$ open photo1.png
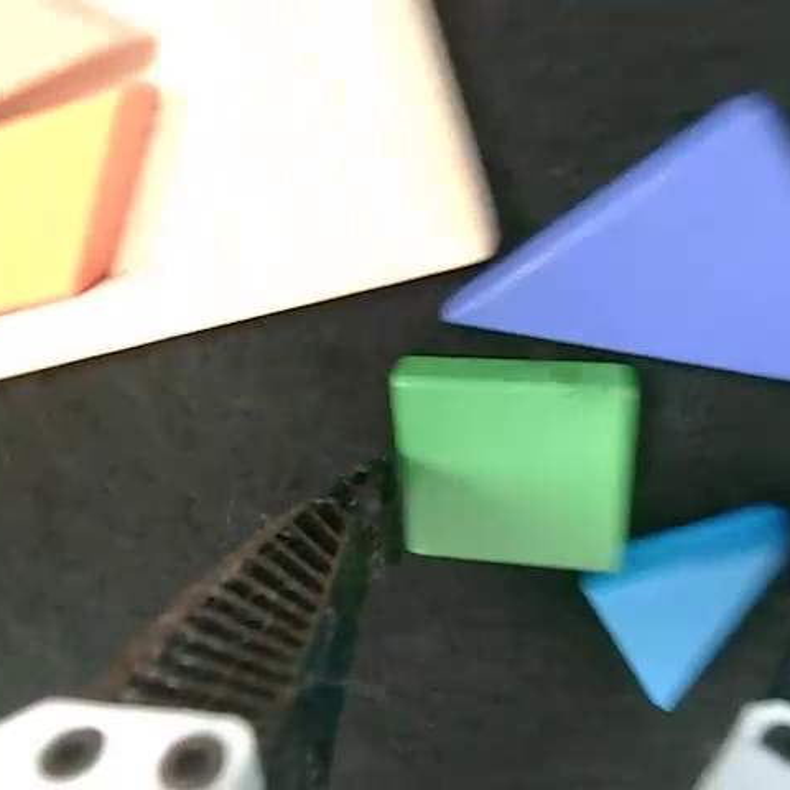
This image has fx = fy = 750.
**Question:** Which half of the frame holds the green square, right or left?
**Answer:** right

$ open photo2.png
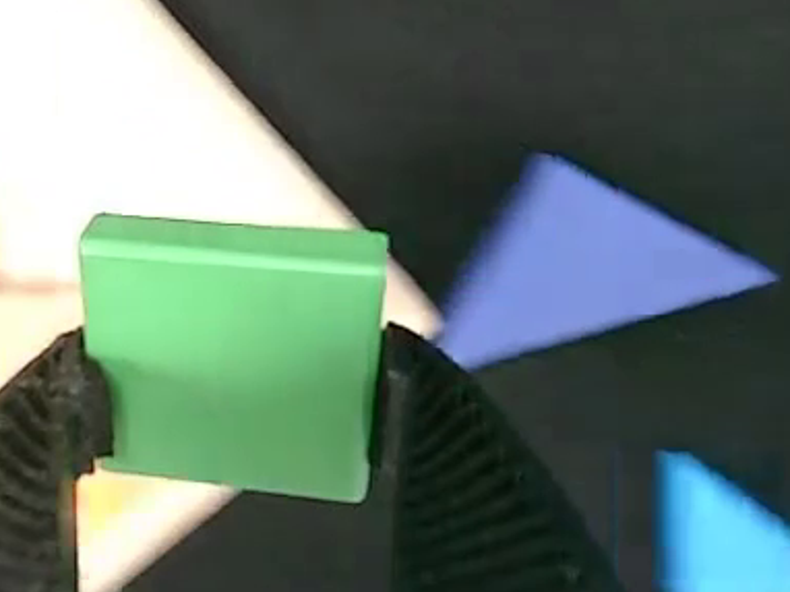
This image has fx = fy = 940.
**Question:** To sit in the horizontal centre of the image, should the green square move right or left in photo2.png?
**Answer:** right

